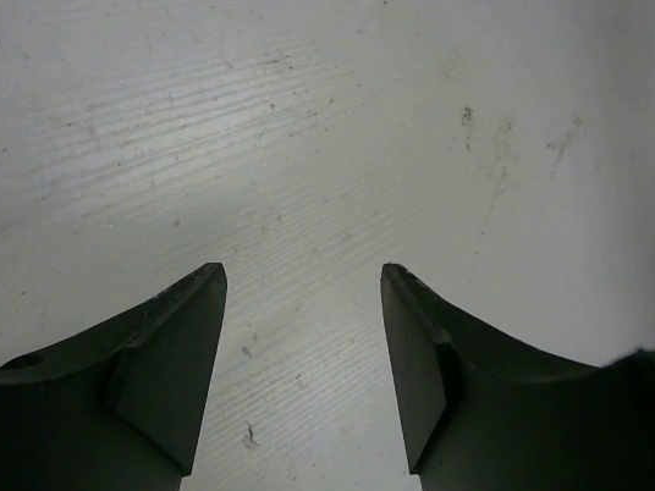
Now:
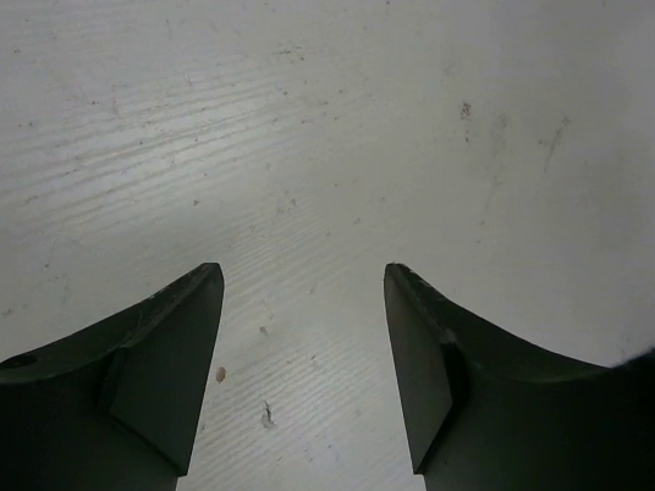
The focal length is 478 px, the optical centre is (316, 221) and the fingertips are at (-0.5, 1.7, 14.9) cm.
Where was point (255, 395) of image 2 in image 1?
[237, 416]
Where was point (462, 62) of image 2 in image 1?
[464, 64]
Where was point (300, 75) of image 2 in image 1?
[288, 85]
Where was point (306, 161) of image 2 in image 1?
[293, 176]
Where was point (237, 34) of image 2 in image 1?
[221, 45]
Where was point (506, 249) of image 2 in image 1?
[507, 259]
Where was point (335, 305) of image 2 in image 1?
[322, 324]
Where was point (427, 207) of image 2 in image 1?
[423, 218]
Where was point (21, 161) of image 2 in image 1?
out of view
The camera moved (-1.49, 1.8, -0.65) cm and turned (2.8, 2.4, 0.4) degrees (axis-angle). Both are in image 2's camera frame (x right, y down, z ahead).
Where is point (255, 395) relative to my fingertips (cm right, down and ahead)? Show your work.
Same point in image 1: (237, 416)
Lens distortion: small
Corrected for the turn = (237, 416) rotated by (-2.8, -2.4, -0.4) degrees = (216, 446)
Parallax in y = 446 - 395 = 51 px
Pixels from centre = 446 - 221 = 225 px
Depth = (focal length × move down - pixels from centre × move ahead) / parallax = (478 × 1.8 - 225 × (-0.65)) / 51 = (860.4 - (-146.25)) / 51 = 1006.65 / 51 = 19.7 cm
Right of the camera = (x - centre x) × depth / focal length = (255 - 316) × 19.7 / 478 = -2.5 cm
Down from the camera = (y - centre y) × depth / focal length = (395 - 221) × 19.7 / 478 = 7.2 cm
Offset = (right, down, depth) - fingertips = (-2.5, 7.2, 19.7) - (-0.5, 1.7, 14.9) = (-2.0, 5.5, 4.8) cm
Would closing now pinch that exact spot? no
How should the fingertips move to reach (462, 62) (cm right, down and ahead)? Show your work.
Same point in image 1: (464, 64)
Lens distortion: small
Corrected for the turn = (464, 64) rotated by (-2.8, -2.4, -0.4) degrees = (439, 90)
Parallax in y = 90 - 62 = 28 px
Pixels from centre = 90 - 221 = -131 px
Depth = (focal length × move down - pixels from centre × move ahead) / parallax = (478 × 1.8 - (-131) × (-0.65)) / 28 = (860.4 - 85.15) / 28 = 775.25 / 28 = 27.7 cm
Right of the camera ≈ 8.6 cm
Down from the camera ≈ -9.3 cm
Offset = (right, down, depth) - fingertips = (8.6, -9.3, 27.7) - (-0.5, 1.7, 14.9) = (9.1, -11.0, 12.8) cm
Would closing now pinch that exact spot? no
